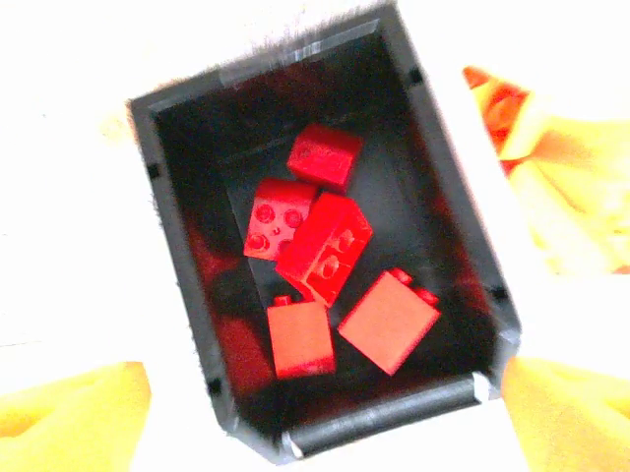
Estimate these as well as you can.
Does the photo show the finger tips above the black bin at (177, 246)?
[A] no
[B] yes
A
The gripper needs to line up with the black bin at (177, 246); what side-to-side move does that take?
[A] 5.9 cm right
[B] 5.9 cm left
B
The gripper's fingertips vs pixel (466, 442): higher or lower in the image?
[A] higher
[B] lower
A
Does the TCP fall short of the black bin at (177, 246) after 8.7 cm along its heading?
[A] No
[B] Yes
A
